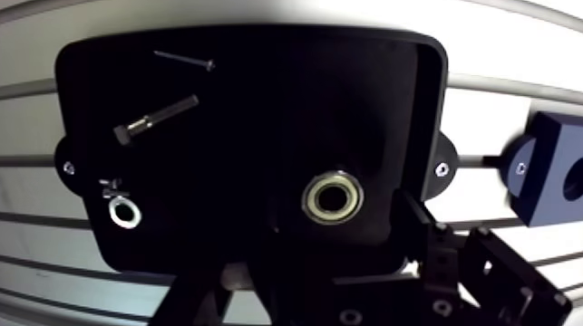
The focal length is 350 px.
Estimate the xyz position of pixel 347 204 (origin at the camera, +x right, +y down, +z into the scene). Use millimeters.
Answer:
(31, 23, 190)

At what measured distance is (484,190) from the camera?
0.208m

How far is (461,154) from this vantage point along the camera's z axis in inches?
7.70

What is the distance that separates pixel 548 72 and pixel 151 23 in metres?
0.235

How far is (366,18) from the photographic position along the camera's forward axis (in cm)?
16.0

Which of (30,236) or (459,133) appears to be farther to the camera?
(30,236)

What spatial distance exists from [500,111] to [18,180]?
32.7cm

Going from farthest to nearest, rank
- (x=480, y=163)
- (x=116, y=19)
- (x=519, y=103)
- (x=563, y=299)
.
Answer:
(x=480, y=163) → (x=519, y=103) → (x=116, y=19) → (x=563, y=299)

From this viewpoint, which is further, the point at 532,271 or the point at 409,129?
the point at 409,129

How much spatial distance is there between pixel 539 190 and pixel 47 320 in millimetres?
434

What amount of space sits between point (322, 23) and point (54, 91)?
0.160 m

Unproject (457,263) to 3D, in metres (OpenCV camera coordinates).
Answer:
(0.056, 0.034, 0.104)

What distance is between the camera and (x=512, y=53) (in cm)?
16.7

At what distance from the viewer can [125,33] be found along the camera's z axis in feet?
0.512

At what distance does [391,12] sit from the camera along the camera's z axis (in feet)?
0.521

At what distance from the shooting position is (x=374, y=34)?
6.13 inches

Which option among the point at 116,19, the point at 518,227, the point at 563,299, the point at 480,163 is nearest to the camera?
the point at 563,299

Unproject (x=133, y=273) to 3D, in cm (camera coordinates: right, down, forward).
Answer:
(-10.5, 7.4, 20.8)

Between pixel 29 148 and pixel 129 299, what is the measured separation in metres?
0.141

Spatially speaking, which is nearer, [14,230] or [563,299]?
[563,299]

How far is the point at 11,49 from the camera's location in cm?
15.4

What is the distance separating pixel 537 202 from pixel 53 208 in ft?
1.088

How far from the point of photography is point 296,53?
161 mm
